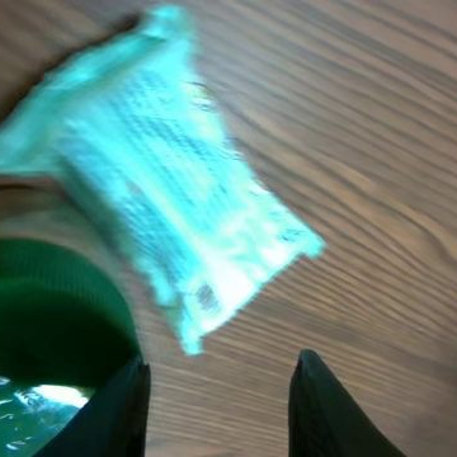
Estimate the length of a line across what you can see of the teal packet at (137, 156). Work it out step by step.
True size ≈ 12.8 cm
Edges: (63, 65), (253, 296)
Size in the image = √((253 − 63)² + (296 − 65)²) = 299 px
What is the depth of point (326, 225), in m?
0.204
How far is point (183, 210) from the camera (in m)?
0.172
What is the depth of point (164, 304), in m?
0.186
